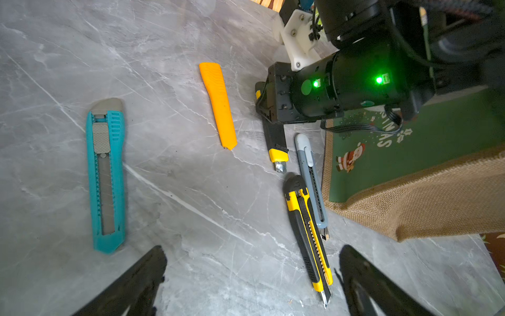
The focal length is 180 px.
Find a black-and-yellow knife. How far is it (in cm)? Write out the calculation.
Position in the image: (307, 235)
Opposite edges: (298, 245), (320, 238)
Apparent size = √((320 − 298)² + (245 − 238)²) = 23 px
True size ≈ 3.4 cm
Distance = focal length × true size / apparent size = 180 × 3.4 / 23 = 26.6 cm
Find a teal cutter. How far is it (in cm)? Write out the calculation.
Position in the image: (106, 117)
Opposite edges: (105, 99), (106, 253)
Apparent size = √((106 − 105)² + (253 − 99)²) = 154 px
True size ≈ 15.5 cm
Distance = focal length × true size / apparent size = 180 × 15.5 / 154 = 18.1 cm
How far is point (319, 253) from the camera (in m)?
0.246
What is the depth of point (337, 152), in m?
0.343
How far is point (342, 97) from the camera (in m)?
0.165
